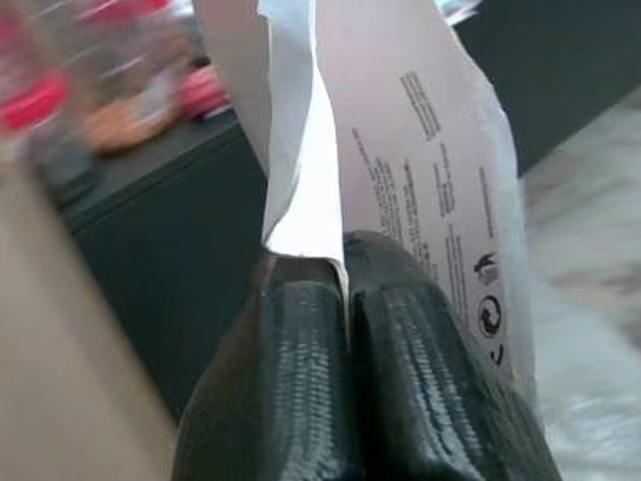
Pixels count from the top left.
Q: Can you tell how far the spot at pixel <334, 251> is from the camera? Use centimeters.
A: 7.9 centimeters
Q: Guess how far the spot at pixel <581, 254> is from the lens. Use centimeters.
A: 96.0 centimeters
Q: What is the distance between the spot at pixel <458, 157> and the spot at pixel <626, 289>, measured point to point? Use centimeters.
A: 91.2 centimeters
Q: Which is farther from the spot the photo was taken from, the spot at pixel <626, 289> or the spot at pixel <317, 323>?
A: The spot at pixel <626, 289>
